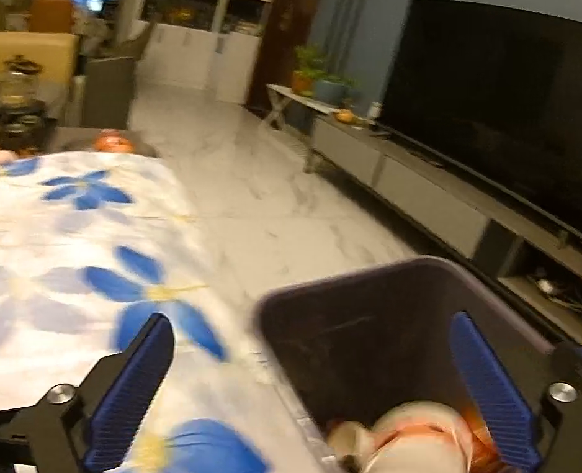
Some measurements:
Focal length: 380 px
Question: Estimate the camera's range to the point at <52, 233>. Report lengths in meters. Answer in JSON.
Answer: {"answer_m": 0.24}

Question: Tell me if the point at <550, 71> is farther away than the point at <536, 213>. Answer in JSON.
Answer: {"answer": false}

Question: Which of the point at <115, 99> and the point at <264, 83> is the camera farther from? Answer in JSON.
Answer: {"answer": "point at <264, 83>"}

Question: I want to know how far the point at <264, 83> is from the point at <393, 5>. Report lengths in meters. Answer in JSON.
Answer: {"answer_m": 1.93}

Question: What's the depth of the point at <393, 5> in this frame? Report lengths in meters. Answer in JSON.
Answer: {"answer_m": 2.08}

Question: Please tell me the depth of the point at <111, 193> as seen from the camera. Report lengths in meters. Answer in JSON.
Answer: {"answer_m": 0.32}

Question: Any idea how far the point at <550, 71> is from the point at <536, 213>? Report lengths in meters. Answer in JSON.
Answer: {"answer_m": 0.63}

